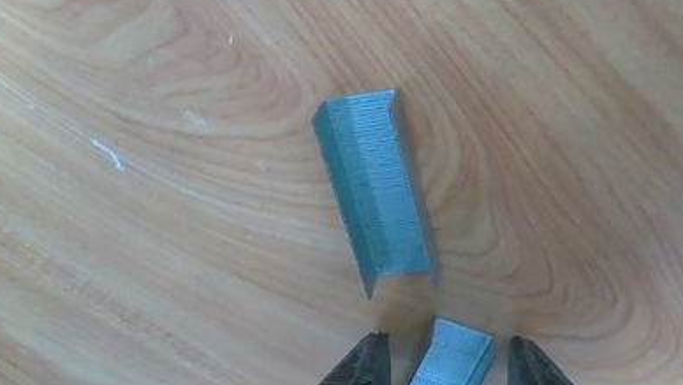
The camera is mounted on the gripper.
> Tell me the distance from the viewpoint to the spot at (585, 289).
approximately 134 millimeters
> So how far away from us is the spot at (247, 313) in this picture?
approximately 154 millimeters
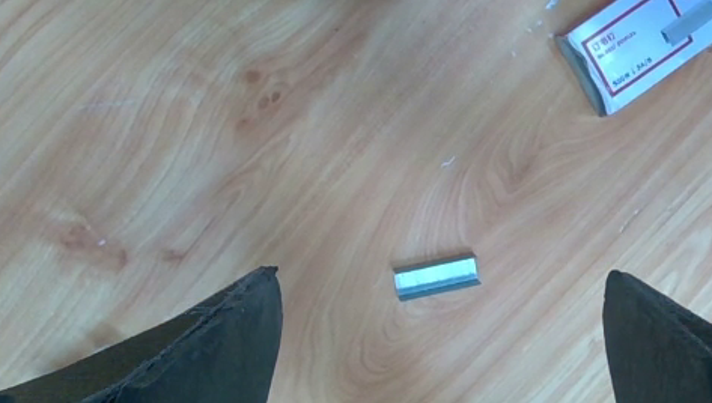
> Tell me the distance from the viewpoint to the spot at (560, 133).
approximately 272 millimeters
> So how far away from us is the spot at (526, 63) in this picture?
approximately 266 millimeters
